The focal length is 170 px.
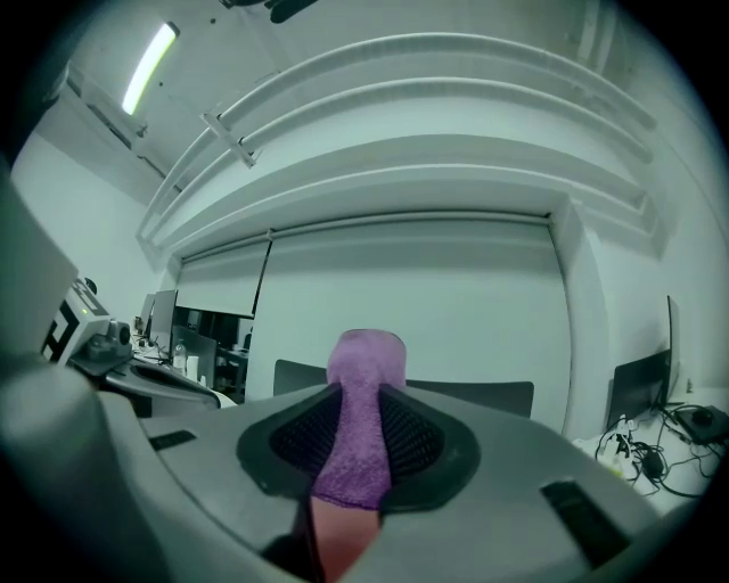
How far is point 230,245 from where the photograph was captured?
1.19m

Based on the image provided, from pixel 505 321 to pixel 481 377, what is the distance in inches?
10.24

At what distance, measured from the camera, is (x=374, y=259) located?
854 mm

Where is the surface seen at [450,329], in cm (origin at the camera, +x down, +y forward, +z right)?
(13.9, 67.6, 36.2)

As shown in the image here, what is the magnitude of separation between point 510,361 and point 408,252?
26.83 inches

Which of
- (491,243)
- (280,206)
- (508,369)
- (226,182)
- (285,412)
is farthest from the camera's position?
(226,182)

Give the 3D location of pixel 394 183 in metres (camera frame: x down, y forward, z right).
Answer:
(-0.524, 0.705, 0.138)

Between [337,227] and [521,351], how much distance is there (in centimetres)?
112.2

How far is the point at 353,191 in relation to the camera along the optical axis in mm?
769

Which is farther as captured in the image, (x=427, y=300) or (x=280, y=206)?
(x=280, y=206)

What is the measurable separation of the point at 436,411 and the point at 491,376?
0.76 meters

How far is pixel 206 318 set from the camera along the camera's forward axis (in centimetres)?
126.8

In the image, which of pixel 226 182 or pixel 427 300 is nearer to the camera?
pixel 427 300

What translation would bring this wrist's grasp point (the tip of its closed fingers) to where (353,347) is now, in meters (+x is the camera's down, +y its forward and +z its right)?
(-0.015, 0.016, -0.001)

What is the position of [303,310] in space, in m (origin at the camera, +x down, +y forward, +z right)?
(0.072, 0.880, -0.326)

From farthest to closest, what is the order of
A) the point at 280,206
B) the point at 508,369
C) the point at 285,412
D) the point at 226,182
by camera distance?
1. the point at 226,182
2. the point at 280,206
3. the point at 508,369
4. the point at 285,412

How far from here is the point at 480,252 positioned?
0.72 metres

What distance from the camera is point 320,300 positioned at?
86.9cm

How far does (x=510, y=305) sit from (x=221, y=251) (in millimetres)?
2056

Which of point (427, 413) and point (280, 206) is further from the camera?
point (280, 206)

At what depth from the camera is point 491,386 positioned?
358 millimetres

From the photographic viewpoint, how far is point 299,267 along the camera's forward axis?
96.4 cm

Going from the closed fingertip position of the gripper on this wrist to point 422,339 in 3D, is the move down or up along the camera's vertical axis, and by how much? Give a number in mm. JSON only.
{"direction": "down", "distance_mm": 130}

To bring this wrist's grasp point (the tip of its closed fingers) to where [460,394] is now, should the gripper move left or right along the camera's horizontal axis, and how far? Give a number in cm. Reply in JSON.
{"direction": "right", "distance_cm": 25.4}

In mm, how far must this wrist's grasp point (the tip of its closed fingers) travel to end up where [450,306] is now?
704

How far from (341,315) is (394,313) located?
10.06 inches

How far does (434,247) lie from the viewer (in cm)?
78.7
